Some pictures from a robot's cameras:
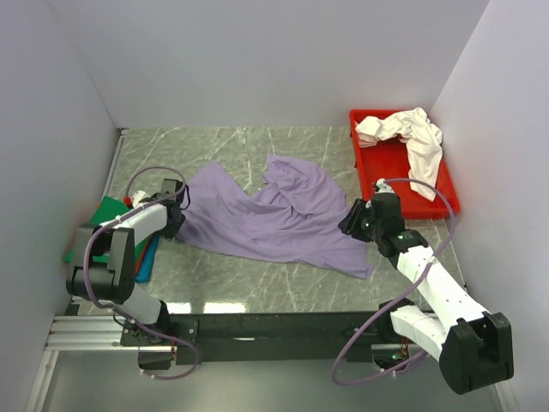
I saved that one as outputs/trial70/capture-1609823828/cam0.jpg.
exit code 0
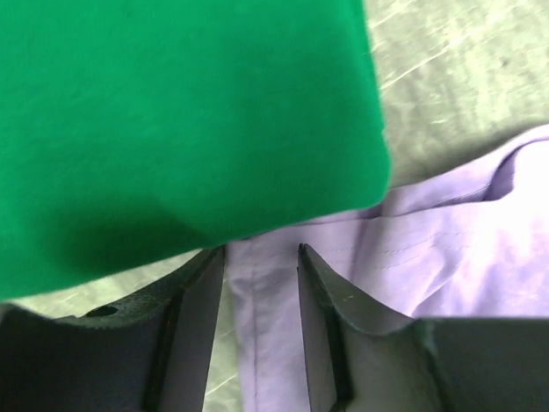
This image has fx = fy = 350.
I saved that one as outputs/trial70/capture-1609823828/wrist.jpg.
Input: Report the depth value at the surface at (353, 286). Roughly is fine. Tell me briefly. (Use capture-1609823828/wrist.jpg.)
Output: I'd estimate 10 centimetres.
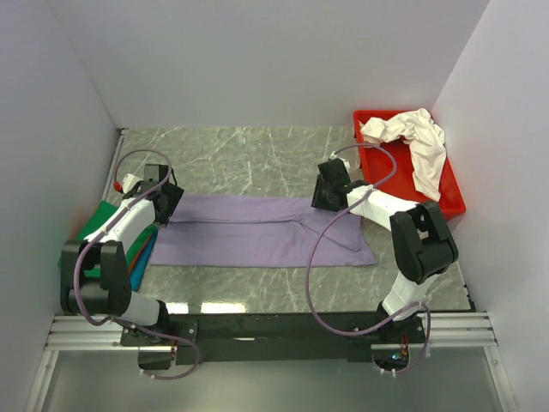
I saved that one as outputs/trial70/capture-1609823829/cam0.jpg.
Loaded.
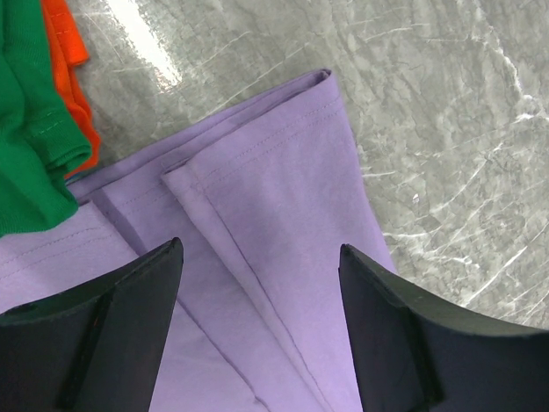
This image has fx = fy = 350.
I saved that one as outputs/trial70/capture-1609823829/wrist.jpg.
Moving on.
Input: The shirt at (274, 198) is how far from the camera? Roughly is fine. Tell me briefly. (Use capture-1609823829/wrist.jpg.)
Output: The shirt at (274, 198) sits about 21 centimetres away.
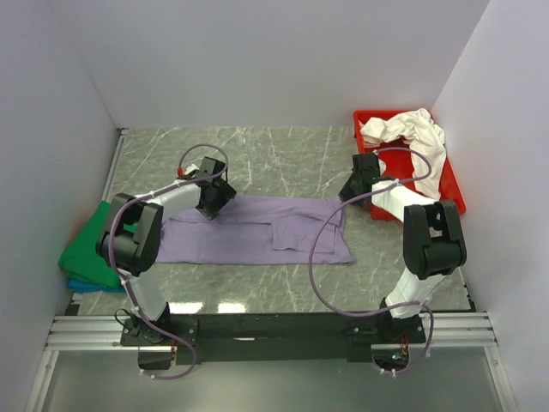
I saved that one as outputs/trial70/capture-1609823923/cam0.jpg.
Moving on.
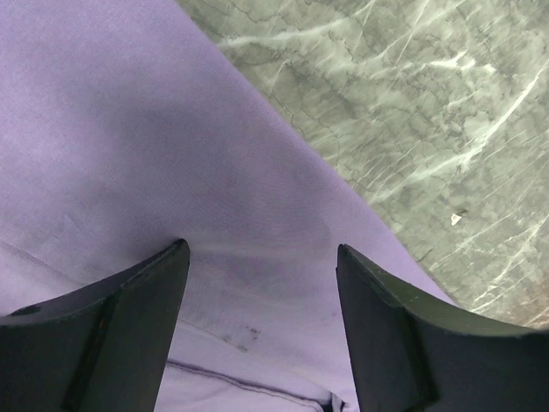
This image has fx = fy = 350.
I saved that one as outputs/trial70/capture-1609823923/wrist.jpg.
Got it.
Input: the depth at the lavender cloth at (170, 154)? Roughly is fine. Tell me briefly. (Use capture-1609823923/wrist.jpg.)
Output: 13 centimetres or so.
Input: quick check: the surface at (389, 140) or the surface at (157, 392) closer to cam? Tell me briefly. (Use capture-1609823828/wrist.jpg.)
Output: Looks like the surface at (157, 392).
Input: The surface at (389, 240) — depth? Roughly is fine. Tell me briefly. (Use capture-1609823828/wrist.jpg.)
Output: 15 centimetres.
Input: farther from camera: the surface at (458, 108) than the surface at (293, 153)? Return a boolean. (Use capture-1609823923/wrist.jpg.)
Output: true
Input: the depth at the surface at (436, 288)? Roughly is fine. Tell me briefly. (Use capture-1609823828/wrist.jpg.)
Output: Maybe 16 centimetres.
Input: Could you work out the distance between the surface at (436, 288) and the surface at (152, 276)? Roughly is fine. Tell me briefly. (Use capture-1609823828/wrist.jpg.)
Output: It's about 13 centimetres.
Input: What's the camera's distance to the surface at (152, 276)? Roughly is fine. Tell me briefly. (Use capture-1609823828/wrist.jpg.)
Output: The camera is 15 centimetres from the surface at (152, 276).
